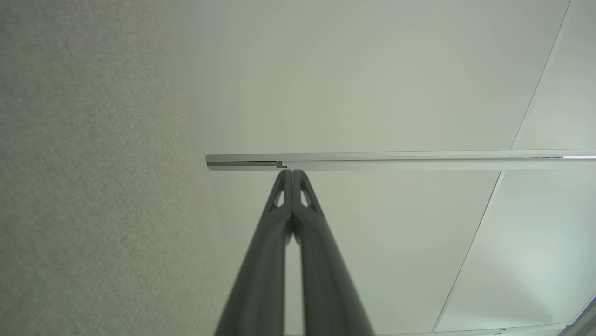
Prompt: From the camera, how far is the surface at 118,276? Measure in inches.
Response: Approximately 7.7 inches.

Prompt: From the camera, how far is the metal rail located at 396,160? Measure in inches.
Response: Approximately 27.4 inches.

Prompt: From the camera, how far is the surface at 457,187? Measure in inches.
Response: Approximately 29.0 inches.

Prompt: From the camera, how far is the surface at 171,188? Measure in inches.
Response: Approximately 11.3 inches.

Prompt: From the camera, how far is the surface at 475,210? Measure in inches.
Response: Approximately 30.3 inches.

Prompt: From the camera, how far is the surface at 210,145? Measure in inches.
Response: Approximately 27.6 inches.

